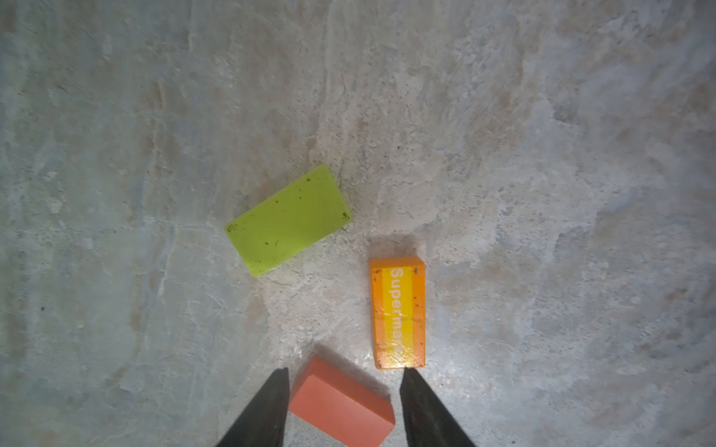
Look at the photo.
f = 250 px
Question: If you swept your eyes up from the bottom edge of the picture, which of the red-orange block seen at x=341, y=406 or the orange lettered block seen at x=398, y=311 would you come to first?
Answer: the red-orange block

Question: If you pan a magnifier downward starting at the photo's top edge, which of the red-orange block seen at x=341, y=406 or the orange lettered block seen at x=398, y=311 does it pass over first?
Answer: the orange lettered block

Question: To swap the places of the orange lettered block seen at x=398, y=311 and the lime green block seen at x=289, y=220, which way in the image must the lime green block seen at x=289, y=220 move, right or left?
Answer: right

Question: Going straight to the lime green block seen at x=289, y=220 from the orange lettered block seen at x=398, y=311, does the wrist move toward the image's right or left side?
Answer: left

